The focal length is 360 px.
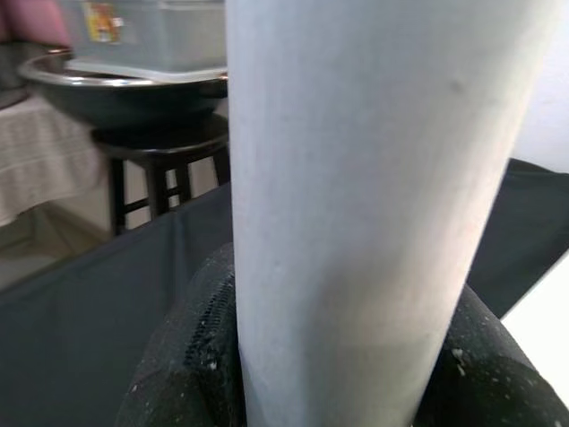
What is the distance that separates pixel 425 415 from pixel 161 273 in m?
0.259

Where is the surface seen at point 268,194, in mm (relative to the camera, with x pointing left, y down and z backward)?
(2, -3, -52)

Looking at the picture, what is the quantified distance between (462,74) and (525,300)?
282 mm

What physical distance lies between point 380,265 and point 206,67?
59.7cm

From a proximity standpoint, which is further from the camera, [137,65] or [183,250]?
[137,65]

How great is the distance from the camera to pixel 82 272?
28.2cm

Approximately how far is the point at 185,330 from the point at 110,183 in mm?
818

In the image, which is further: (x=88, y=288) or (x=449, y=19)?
(x=88, y=288)

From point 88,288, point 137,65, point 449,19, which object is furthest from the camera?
point 137,65

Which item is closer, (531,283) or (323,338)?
(323,338)

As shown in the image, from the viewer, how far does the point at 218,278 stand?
7.0 centimetres

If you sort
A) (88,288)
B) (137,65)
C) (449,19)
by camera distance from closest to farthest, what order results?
(449,19)
(88,288)
(137,65)

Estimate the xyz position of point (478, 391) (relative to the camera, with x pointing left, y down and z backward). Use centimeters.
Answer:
(-3.0, 2.7, -5.6)

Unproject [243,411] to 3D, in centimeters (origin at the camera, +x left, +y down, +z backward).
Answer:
(0.7, 3.5, -6.5)

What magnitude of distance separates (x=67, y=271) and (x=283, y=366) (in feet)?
0.921

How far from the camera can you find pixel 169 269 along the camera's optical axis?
0.965 feet

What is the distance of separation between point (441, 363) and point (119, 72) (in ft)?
2.162

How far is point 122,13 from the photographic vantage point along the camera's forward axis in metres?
0.546

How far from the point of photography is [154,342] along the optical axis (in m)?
0.062

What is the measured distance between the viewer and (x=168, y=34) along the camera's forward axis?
52.1cm

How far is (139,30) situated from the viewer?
54.4 centimetres

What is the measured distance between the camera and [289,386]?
0.057m

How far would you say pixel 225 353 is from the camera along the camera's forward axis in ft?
0.195
